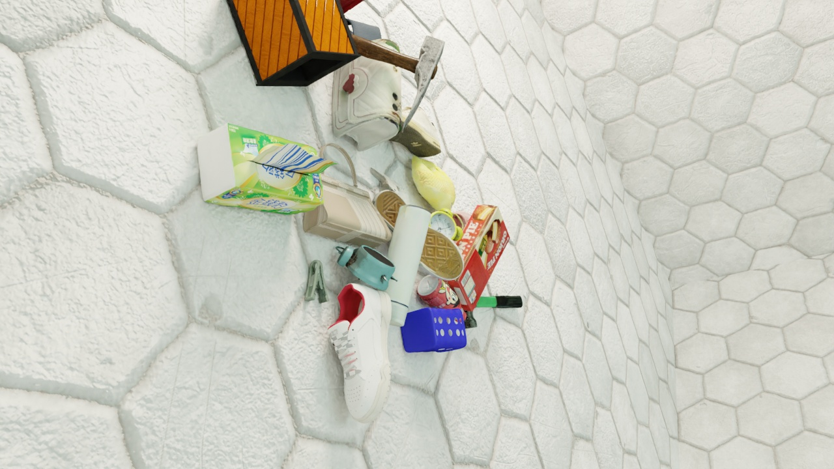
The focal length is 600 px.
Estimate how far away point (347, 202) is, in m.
1.10
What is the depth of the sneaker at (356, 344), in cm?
100.7
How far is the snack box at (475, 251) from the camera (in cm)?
139.4
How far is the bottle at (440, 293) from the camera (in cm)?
130.8
